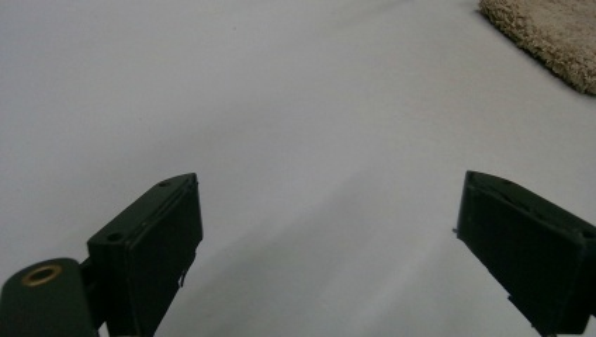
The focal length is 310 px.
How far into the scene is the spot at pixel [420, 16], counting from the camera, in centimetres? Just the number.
26.0

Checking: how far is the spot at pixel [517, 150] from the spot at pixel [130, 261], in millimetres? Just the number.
209

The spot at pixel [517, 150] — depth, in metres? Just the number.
0.183

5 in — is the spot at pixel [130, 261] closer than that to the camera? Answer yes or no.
Yes.

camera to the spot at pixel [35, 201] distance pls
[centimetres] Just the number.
13.5

